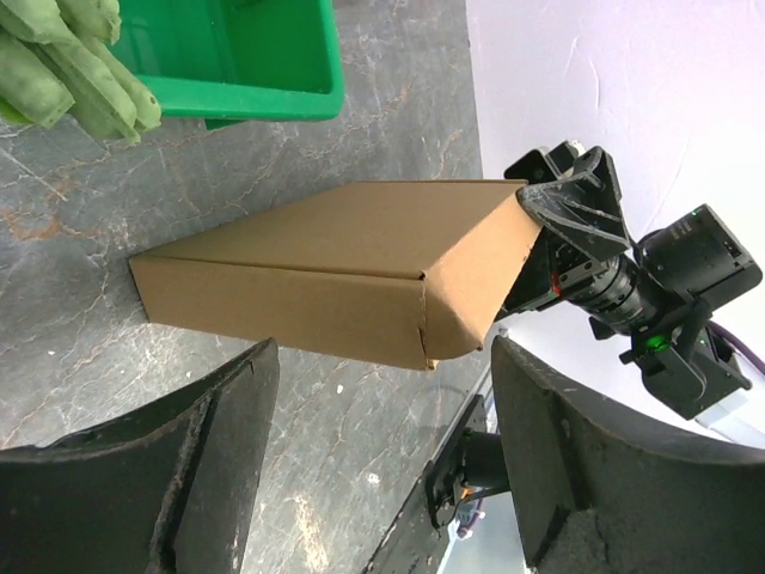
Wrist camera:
distance from camera to the green crate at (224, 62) ... 244 mm
forward end effector travel left to the box at (395, 274) ... 21 mm
the green crate lateral side relative to the gripper ... Left
